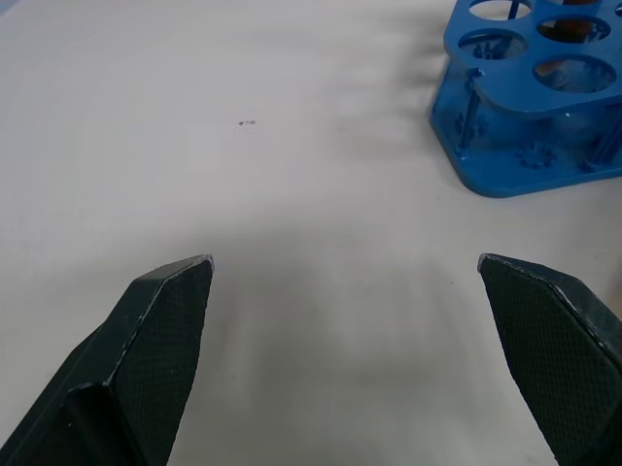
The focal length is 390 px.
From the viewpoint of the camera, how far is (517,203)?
16.2 centimetres

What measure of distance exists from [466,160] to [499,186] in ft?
0.06

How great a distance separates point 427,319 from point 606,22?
6.13 inches

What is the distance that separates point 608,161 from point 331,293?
13.6cm

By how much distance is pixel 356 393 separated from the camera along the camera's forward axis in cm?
11.8

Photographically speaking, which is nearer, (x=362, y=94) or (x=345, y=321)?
(x=345, y=321)

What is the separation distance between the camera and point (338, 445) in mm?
110

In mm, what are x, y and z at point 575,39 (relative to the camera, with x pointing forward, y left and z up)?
(173, -120, 89)

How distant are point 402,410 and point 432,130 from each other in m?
0.14

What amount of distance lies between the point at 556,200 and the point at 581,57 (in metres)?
0.06

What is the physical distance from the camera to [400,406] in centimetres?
11.4

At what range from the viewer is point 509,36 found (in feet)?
0.56

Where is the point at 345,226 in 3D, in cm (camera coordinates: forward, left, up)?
(16.1, -1.4, 0.3)

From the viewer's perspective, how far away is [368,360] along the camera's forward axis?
0.12 meters

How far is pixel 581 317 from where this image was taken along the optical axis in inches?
2.58

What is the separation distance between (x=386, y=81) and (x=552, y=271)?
0.574ft

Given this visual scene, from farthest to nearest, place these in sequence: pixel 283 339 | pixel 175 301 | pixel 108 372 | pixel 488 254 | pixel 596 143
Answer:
pixel 596 143
pixel 283 339
pixel 488 254
pixel 175 301
pixel 108 372

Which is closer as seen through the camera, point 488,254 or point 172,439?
point 172,439

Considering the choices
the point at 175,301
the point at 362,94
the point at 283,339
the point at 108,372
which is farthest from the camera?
the point at 362,94

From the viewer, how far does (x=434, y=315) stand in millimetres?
131

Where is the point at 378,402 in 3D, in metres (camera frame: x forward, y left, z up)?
(0.116, -0.020, -0.051)

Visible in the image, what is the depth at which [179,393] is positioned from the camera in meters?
0.08

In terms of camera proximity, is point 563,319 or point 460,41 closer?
point 563,319
